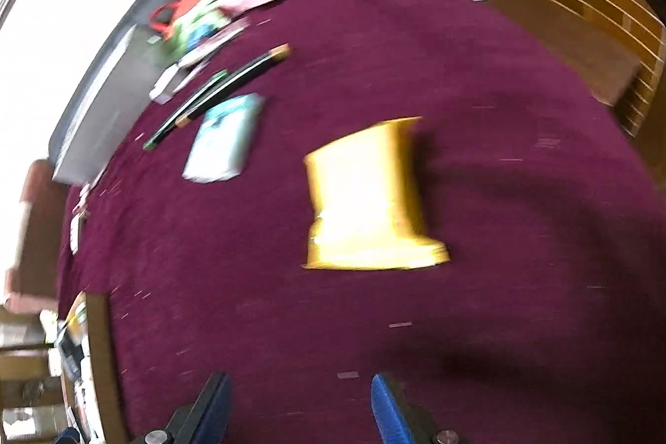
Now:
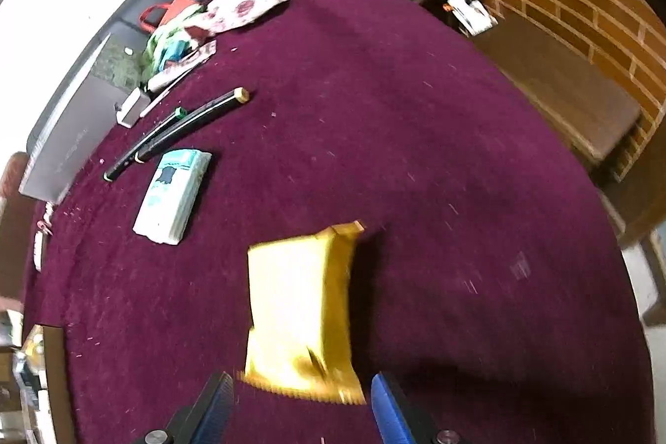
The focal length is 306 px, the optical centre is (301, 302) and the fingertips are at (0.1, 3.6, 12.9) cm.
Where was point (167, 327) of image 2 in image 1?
[225, 256]
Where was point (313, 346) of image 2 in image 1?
[383, 213]
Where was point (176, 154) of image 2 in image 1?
[227, 103]
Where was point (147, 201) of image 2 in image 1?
[199, 148]
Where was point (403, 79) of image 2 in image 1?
[426, 26]
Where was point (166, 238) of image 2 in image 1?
[224, 173]
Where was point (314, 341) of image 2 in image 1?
[384, 209]
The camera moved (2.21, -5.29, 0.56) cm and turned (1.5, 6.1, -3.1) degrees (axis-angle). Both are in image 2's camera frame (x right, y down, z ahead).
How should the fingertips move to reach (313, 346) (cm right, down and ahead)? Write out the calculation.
Match in image 1: (383, 213)
Lens distortion: small
Corrected for the turn = (383, 213) rotated by (-1.5, -6.1, 3.1) degrees = (353, 227)
Shift in y = 227 - 346 = -119 px
Pixels from centre = 227 - 302 = -75 px
Depth = (focal length * move down - pixels from centre * move ahead) / shift = (306 * (-5.29) - (-75) * 0.56) / (-119) = (-1618.74 - (-42)) / (-119) = -1576.74 / (-119) = 13.2 cm
Right of the camera = (x - centre x) * depth / focal length = (313 - 301) * 13.2 / 306 = 0.5 cm
Down from the camera = (y - centre y) * depth / focal length = (346 - 302) * 13.2 / 306 = 1.9 cm
From the fingertips = (right, down, depth) - fingertips = (0.5, 1.9, 13.2) - (0.1, 3.6, 12.9) = (0.4, -1.7, 0.3) cm
Between the fingers? maybe
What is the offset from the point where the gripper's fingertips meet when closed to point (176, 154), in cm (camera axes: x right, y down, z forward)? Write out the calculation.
Match in image 1: (227, 103)
Lens distortion: too large to triangulate
Estimated depth ~ 21.1 cm
Right of the camera ~ -10.1 cm
Down from the camera ~ -11.9 cm
From the fingertips = (right, down, depth) - fingertips = (-10.1, -11.9, 21.1) - (0.1, 3.6, 12.9) = (-10.2, -15.5, 8.2) cm
Between the fingers? no
